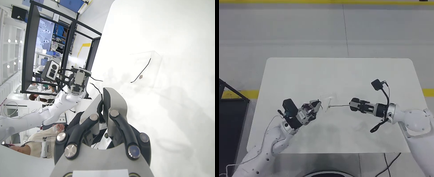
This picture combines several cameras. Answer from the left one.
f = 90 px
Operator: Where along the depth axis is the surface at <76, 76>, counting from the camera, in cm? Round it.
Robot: 24 centimetres
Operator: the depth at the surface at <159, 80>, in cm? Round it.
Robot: 24 centimetres
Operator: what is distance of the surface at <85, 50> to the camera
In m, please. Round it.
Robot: 2.32 metres
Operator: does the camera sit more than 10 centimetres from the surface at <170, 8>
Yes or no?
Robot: yes
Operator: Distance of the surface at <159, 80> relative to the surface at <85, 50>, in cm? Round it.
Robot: 244 centimetres
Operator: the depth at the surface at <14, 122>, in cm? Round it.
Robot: 40 centimetres
